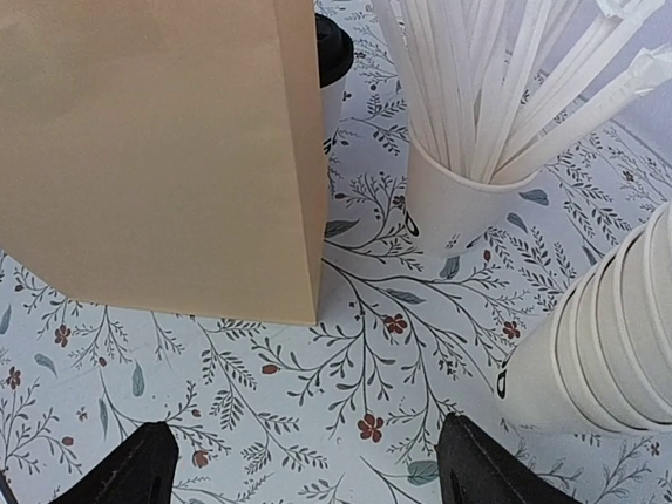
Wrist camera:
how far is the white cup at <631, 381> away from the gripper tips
11.8 cm

